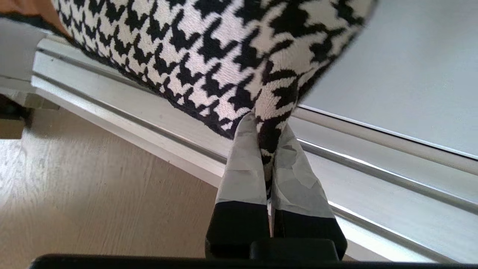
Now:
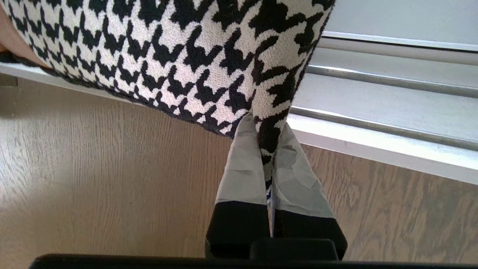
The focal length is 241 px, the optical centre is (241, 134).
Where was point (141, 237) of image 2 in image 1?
out of view
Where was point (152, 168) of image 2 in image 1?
[170, 229]
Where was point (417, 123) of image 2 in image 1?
out of view
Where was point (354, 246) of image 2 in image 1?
out of view
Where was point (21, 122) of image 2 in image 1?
[51, 145]
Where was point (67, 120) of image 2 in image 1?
[95, 154]
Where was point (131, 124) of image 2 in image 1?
[158, 175]
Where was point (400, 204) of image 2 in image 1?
out of view
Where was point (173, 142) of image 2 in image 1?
[200, 206]
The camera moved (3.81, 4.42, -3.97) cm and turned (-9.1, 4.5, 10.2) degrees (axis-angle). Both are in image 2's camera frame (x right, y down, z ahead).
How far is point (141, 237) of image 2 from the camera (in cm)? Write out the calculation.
Match in image 1: out of view, so can't triangulate
Depth by eye: about 43.9 cm
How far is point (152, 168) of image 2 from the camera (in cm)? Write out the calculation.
Match in image 1: (170, 229)
Lens distortion: small
With the camera's turn undone = (170, 229) rotated by (9.1, -4.5, -10.2) degrees = (168, 201)
Disparity in y = 201 - 168 = 33 px
Pixels from centre = 201 - 134 = 67 px
Depth = (focal length * move down - pixels from centre * move ahead) / disparity = (241 * 4.42 - 67 * (-3.97)) / 33 = (1065.22 - (-265.99)) / 33 = 1331.21 / 33 = 40.3 cm
